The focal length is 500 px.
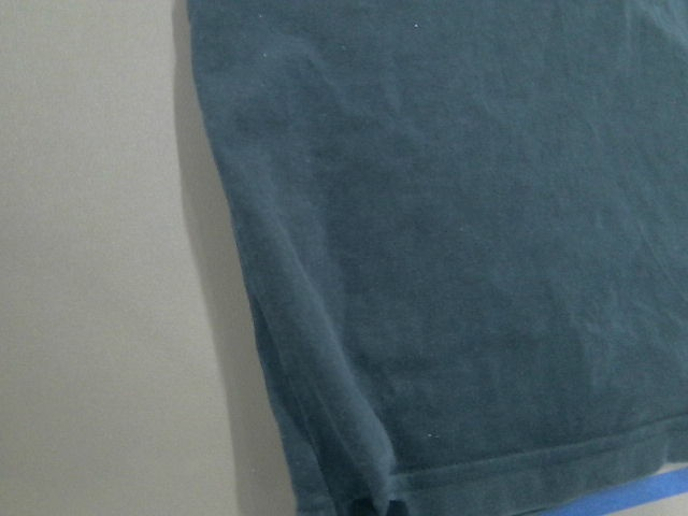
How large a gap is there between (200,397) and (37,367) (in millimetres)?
53

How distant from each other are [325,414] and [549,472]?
0.324ft

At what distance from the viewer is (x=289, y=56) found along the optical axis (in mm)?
209

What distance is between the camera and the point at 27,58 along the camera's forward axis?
0.602ft

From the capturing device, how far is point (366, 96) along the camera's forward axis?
0.22 meters

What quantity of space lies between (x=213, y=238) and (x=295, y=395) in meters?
0.07

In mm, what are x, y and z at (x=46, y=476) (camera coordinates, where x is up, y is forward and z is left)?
(-68, 157, 94)

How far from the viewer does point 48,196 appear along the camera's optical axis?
17.5cm

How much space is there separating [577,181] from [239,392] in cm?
18.1

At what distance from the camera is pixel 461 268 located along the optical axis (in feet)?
0.69

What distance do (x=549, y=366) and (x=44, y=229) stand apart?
0.20 meters

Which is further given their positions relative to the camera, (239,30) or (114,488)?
(239,30)

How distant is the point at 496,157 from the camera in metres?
0.23

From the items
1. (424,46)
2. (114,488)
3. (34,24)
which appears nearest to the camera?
(114,488)

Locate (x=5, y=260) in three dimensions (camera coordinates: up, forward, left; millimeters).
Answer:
(0, 167, 113)

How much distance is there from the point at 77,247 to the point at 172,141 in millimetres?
52

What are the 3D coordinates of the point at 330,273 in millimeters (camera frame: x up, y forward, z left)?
(-5, 195, 5)

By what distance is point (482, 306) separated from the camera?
20.9 cm

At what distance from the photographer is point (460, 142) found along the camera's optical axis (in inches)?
8.84

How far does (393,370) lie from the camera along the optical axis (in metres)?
0.19

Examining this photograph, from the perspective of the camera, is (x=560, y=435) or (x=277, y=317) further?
(x=560, y=435)

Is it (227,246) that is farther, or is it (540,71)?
(540,71)

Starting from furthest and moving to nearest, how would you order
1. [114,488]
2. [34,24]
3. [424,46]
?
[424,46] → [34,24] → [114,488]
